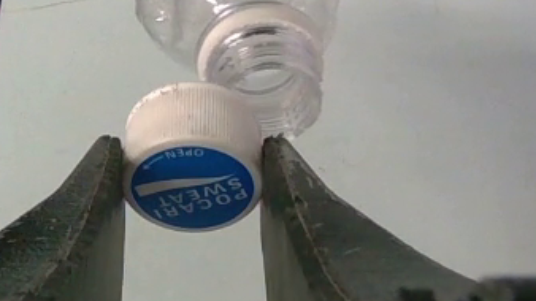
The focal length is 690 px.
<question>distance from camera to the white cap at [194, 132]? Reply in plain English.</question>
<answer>12.7 cm from the camera.</answer>
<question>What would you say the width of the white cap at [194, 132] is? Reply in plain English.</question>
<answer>Probably around 2.5 cm.</answer>
